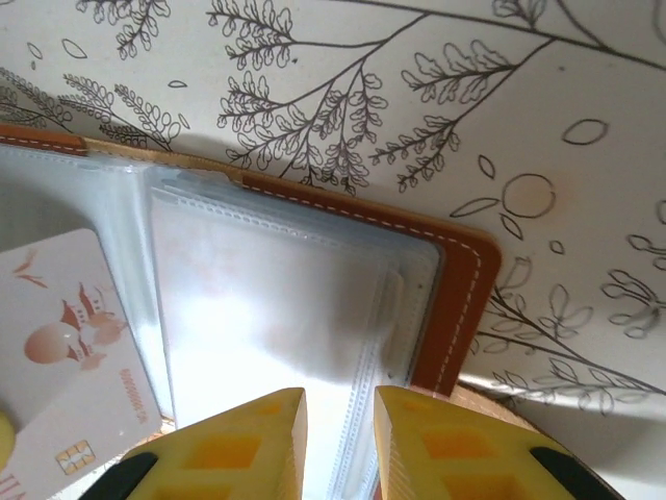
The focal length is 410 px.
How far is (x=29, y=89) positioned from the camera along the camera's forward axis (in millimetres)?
106

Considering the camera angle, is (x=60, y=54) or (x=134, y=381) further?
(x=134, y=381)

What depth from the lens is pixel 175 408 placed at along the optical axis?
130 mm

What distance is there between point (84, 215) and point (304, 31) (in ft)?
0.251

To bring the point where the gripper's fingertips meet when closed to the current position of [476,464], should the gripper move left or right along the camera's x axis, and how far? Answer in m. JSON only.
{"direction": "right", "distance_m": 0.019}

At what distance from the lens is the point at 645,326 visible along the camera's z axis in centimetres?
7.9

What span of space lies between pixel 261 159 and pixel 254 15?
29mm

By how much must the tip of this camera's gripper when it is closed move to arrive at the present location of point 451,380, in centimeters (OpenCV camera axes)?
(2.6, -0.5, 0.3)

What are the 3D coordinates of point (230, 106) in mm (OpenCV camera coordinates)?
(-23, -31, 88)

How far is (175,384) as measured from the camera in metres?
0.124

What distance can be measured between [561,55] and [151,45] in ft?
0.267

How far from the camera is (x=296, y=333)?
0.097 metres

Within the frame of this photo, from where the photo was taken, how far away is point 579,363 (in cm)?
8.7

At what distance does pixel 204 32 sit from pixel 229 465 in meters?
0.083

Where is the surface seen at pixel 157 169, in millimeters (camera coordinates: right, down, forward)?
(-42, -19, 96)

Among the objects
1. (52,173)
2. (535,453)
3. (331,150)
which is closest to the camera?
(535,453)

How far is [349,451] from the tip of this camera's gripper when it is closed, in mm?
29

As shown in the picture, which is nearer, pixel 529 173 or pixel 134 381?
pixel 529 173

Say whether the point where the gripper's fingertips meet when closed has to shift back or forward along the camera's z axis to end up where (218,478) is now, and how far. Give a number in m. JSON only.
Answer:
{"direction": "back", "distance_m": 0.035}

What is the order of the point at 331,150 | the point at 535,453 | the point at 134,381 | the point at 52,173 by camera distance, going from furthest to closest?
the point at 134,381, the point at 52,173, the point at 331,150, the point at 535,453

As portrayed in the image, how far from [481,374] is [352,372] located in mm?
31

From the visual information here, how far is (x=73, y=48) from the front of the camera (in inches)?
3.77

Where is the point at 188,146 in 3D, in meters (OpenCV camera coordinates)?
(-0.035, -0.025, 0.097)

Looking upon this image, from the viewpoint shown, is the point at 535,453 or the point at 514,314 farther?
the point at 514,314

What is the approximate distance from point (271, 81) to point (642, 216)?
7.4 centimetres

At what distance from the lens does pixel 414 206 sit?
84mm

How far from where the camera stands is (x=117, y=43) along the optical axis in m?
0.091
